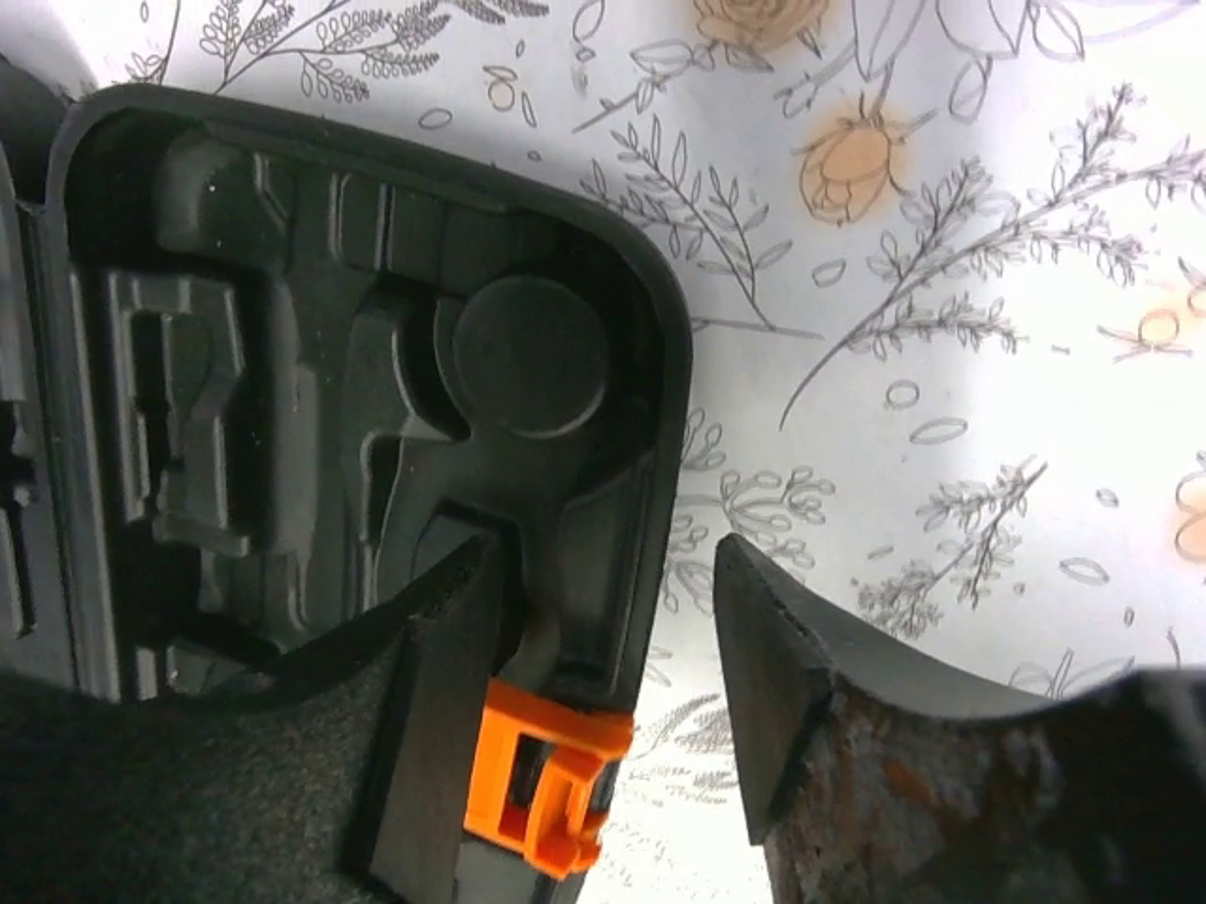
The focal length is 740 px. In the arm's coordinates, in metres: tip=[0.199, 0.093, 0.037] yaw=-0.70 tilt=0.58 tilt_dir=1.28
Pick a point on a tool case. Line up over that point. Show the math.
Tool case: at (311, 353)
Going straight down, the gripper lands at: (615, 537)
Error right in the image ~ -0.077 m
Error up in the image ~ 0.033 m
Image right, in the arm's axes = (cos(yaw), sin(yaw)) = (cos(-0.70), sin(-0.70)) = (0.765, -0.644)
Image up, in the arm's axes = (-sin(yaw), cos(yaw)) = (0.644, 0.765)
Move = error right * image right + error up * image up = -0.077 * (0.765, -0.644) + 0.033 * (0.644, 0.765) = (-0.038, 0.075) m
Target = tip + move = (0.199, 0.093) + (-0.038, 0.075) = (0.161, 0.168) m
Length of the move = sqrt((-0.038)**2 + 0.075**2) = 0.084 m
Lined up already (within 0.02 m)? 0.084 >= 0.02, so no
